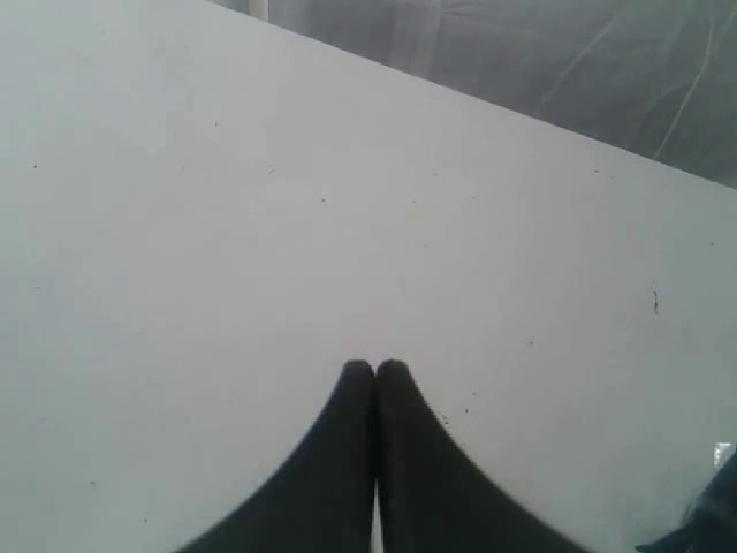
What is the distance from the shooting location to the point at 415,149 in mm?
553

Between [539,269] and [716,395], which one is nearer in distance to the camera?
[716,395]

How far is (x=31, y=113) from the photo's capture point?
0.481m

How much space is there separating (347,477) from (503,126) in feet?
1.965

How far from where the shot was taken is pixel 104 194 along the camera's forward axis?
41.9 centimetres

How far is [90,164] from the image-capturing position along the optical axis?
444 mm

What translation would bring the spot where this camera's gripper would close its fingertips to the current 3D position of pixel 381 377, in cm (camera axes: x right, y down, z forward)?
(0.1, -0.7, -0.9)

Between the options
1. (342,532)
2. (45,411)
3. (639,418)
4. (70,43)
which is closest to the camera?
(342,532)

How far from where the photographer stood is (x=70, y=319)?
32.8 cm

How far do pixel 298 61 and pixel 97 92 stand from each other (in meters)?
0.230

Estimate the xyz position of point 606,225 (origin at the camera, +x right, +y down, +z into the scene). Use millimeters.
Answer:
(213, -23, 509)

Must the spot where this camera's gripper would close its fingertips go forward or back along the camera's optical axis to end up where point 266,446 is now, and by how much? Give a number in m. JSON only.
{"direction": "forward", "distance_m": 0.170}

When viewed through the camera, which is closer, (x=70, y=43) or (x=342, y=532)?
(x=342, y=532)

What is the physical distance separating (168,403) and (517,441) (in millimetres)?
190

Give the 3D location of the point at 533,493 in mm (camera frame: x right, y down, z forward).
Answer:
(86, 125, 295)

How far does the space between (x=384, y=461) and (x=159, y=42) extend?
64.6 cm

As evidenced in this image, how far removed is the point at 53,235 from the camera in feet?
1.240

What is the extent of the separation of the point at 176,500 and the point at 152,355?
86 millimetres

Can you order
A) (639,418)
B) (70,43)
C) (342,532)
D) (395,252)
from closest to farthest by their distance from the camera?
(342,532)
(639,418)
(395,252)
(70,43)

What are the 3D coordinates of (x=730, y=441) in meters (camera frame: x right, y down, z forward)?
(0.219, 0.115, 0.346)

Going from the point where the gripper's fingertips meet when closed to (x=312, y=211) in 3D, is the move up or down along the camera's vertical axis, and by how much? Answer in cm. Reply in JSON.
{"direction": "up", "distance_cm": 6.3}

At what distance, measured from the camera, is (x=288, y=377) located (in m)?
0.323

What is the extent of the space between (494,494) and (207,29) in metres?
0.712

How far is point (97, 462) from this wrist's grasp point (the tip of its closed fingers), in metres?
0.208

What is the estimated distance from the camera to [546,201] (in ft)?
1.710

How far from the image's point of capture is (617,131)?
2.372ft
